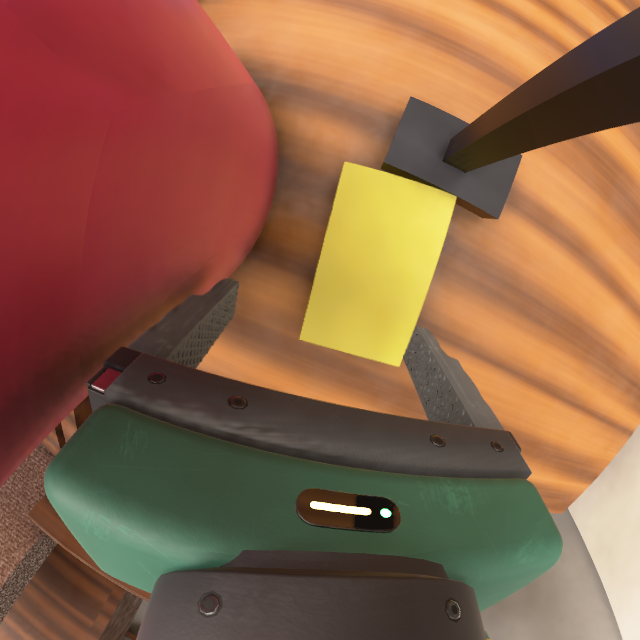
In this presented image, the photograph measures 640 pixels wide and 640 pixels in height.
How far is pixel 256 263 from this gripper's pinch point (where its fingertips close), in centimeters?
12.1

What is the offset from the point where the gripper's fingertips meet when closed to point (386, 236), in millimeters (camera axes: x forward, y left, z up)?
(37, -47, 64)

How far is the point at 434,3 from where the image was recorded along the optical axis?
165mm

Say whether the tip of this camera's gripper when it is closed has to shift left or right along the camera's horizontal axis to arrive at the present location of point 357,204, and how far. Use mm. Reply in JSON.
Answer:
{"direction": "right", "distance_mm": 25}

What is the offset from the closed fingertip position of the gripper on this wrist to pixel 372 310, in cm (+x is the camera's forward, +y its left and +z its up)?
(5.8, -3.9, 0.8)

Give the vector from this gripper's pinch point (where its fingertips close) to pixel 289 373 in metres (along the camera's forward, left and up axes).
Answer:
(0.124, 0.034, -0.054)

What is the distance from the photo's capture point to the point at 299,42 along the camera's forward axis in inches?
7.83

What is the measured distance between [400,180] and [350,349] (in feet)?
0.468

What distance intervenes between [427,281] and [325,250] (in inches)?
3.30

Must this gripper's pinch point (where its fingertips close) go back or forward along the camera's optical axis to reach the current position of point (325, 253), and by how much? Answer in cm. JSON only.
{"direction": "forward", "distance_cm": 4.8}

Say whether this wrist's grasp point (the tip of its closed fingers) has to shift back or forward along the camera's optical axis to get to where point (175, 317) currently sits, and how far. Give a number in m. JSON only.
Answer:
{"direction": "back", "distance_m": 0.070}

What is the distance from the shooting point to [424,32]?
181 mm

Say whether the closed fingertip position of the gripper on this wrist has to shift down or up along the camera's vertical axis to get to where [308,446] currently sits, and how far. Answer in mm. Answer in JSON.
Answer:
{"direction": "down", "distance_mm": 25}

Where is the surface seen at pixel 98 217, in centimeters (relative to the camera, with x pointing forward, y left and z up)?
(6.0, 5.6, 2.6)

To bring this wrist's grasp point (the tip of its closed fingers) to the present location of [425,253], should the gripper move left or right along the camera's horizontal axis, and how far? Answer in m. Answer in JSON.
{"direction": "right", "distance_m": 0.078}

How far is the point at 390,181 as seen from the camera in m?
0.209

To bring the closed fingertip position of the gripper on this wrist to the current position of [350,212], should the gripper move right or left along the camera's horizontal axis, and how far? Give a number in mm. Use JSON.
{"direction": "right", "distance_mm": 20}

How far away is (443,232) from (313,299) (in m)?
0.116

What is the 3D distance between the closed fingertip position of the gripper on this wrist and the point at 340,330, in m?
0.069

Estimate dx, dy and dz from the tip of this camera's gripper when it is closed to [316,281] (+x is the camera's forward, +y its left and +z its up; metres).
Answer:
(0.056, 0.006, 0.031)
